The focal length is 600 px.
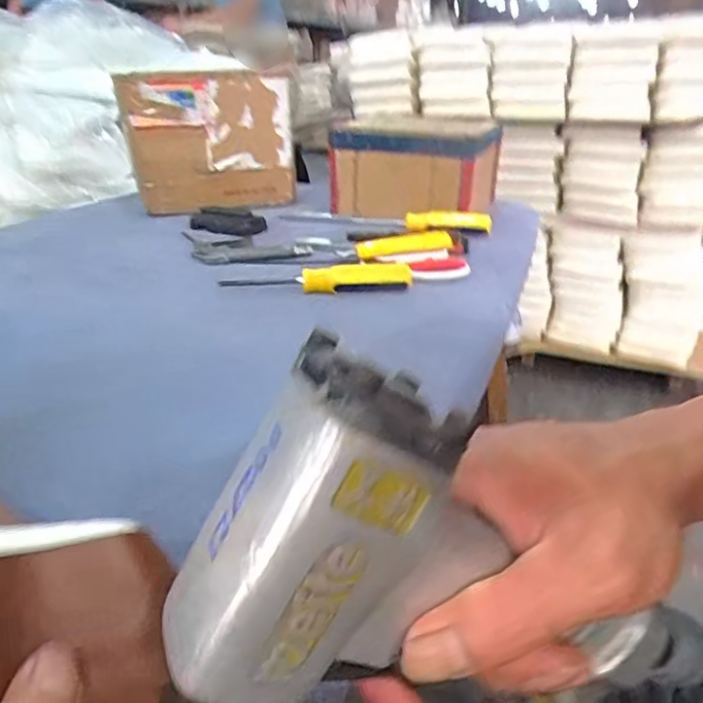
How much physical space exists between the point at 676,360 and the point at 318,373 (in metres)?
1.98

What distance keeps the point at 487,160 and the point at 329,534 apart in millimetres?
898

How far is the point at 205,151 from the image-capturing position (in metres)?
0.90

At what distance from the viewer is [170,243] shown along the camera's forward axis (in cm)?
82.1

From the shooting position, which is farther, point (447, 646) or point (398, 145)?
point (398, 145)

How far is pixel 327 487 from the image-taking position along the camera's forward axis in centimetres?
13.9

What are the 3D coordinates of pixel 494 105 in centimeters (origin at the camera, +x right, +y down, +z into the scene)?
(39.0, -67.0, 163.7)

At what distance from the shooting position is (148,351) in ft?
1.85

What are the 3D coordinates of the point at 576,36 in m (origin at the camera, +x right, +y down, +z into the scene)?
(0.579, -0.812, 1.550)

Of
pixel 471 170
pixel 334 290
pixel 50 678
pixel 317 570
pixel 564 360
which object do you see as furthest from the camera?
pixel 564 360

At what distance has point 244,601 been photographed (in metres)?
0.14

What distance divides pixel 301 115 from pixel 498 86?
1016 millimetres

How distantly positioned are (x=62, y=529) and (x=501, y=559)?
0.452ft

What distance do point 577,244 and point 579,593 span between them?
71.02 inches

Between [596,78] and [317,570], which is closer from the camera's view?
[317,570]

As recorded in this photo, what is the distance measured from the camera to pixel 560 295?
190.2 centimetres

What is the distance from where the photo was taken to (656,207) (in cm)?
166.9

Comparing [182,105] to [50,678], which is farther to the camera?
[182,105]

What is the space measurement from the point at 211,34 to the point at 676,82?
5.618 ft

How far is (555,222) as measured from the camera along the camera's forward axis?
5.986 ft

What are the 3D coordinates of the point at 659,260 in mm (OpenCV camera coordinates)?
(893, -263, 1742)

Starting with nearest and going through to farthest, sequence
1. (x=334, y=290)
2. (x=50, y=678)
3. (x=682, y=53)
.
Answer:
(x=50, y=678)
(x=334, y=290)
(x=682, y=53)

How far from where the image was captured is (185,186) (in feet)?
2.97
